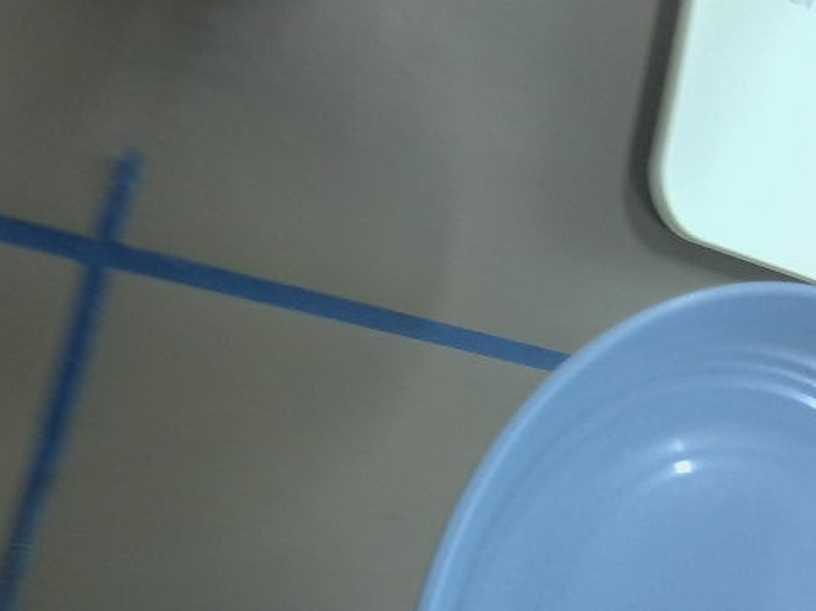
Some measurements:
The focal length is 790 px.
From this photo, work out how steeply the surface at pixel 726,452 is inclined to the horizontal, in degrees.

12

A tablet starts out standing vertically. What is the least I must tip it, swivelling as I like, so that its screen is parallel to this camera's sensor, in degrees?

63

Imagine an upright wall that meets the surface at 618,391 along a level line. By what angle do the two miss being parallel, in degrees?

72

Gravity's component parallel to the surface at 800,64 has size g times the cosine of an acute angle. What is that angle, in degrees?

88

